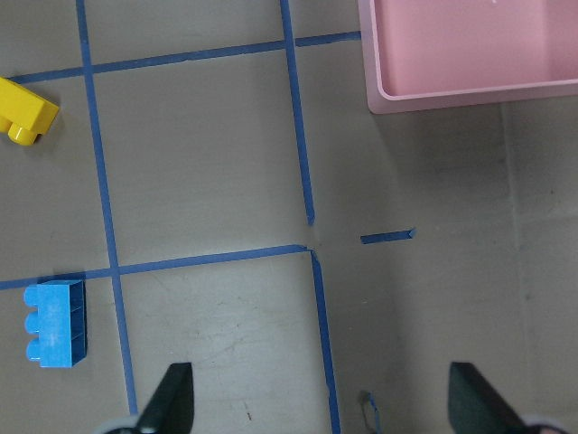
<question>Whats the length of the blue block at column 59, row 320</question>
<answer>9.8 cm.</answer>
